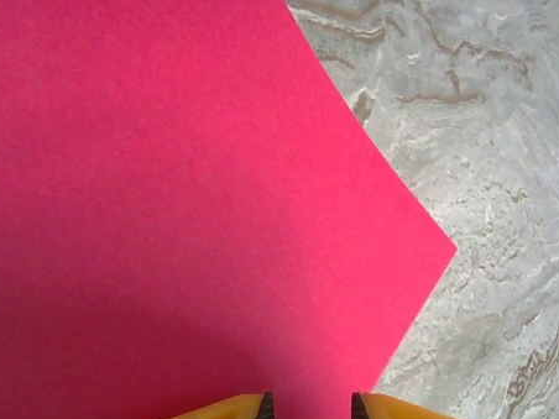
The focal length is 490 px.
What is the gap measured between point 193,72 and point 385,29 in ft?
0.204

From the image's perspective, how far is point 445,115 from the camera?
0.483ft

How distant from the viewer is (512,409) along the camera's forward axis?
6.49 inches

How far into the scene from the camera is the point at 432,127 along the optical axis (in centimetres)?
14.2

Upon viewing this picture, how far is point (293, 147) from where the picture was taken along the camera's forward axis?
0.108 m

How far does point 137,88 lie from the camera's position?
0.087 m

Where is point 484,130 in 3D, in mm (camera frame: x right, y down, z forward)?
(69, -27, 161)

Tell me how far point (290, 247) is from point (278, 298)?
11 millimetres

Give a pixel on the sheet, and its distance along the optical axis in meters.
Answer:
(128, 188), 0.084 meters

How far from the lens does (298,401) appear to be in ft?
0.340

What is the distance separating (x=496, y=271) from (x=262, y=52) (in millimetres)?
111

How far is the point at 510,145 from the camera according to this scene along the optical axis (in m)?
0.172

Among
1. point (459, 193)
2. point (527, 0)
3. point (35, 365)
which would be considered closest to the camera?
point (35, 365)

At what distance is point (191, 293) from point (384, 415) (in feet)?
0.132

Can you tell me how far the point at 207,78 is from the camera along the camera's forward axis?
0.313ft

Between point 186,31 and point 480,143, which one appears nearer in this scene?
point 186,31

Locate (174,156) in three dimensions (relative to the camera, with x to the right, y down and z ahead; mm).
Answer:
(-19, -10, 90)

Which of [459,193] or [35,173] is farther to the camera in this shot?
[459,193]
